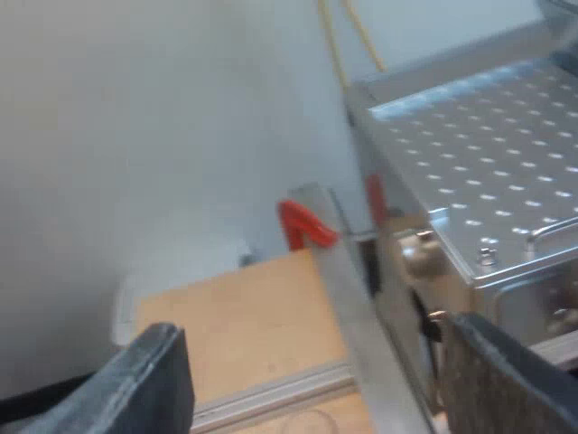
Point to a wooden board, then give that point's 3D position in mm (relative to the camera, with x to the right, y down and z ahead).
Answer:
(243, 316), at (-73, 117, 754)

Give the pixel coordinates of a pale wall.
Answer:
(135, 136)

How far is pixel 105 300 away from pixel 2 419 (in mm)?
298

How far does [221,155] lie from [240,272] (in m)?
0.177

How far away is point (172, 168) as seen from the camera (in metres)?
0.812

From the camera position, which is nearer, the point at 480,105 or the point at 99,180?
the point at 480,105

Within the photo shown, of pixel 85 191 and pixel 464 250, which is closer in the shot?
pixel 464 250

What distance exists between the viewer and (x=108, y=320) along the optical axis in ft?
3.132

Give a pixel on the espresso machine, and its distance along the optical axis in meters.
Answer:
(470, 171), 0.559 meters

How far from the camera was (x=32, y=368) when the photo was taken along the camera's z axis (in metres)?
0.972

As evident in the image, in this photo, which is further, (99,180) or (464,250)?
(99,180)

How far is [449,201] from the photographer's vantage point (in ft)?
1.729

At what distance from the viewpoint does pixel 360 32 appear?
73.8cm

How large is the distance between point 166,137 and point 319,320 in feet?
1.104

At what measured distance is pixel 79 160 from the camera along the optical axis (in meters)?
0.782

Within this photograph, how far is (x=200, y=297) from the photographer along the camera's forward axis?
0.803m

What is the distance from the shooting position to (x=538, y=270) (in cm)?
45.5

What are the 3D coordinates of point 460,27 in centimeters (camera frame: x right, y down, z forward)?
(22.7, -28.2, 76.5)

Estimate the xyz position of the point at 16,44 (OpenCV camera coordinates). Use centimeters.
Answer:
(-34.5, -23.0, 68.1)

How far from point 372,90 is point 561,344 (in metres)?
0.400
